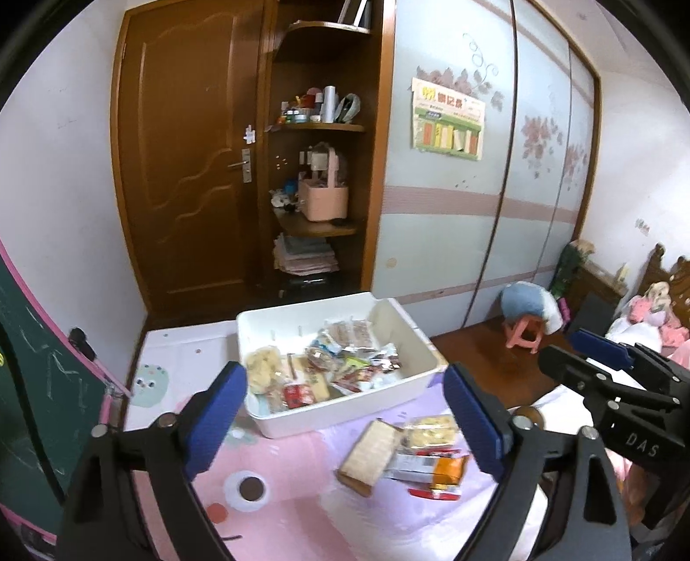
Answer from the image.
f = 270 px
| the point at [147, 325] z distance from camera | 54 inches |
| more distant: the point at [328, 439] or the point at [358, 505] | the point at [328, 439] |
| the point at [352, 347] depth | 20 inches |
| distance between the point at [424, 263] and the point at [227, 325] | 37 inches |
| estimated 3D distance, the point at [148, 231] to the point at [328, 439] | 60 inches |
